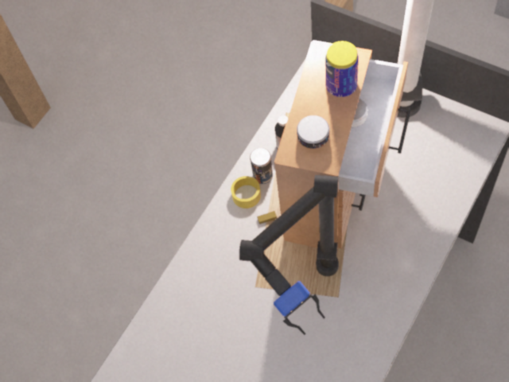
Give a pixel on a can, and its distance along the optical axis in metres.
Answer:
(312, 132), 2.056 metres

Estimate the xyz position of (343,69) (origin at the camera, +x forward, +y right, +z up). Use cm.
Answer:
(203.8, 22.6, 30.9)

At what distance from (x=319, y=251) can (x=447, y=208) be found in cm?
46.6

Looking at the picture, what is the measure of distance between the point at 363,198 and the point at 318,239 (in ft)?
0.654

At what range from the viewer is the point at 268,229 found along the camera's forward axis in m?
1.952

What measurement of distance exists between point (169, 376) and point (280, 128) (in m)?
0.829

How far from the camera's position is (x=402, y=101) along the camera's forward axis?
2.595 metres

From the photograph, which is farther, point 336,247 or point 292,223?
point 336,247

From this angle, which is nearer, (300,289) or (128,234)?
(300,289)

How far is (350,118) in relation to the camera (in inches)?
82.98

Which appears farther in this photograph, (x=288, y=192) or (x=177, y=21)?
(x=177, y=21)

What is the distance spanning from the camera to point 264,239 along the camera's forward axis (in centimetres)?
194.9

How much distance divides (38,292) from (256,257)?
5.902 feet

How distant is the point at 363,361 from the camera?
2271 millimetres

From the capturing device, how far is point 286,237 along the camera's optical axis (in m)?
2.446

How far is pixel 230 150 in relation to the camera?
12.213 ft

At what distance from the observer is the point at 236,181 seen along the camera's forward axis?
2.534 m

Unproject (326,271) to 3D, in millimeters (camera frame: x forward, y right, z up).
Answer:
(2374, 214, -240)
